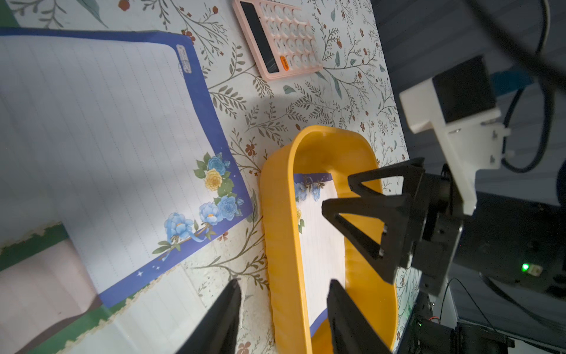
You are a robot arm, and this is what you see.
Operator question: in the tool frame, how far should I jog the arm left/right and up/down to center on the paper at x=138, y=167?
Move the gripper 10.8 cm to the left and 2.6 cm up.
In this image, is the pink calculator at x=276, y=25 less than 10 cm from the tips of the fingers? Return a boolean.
False
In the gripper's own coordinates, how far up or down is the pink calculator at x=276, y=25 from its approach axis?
Move 13.3 cm up.
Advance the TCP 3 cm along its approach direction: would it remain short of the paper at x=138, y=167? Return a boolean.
True
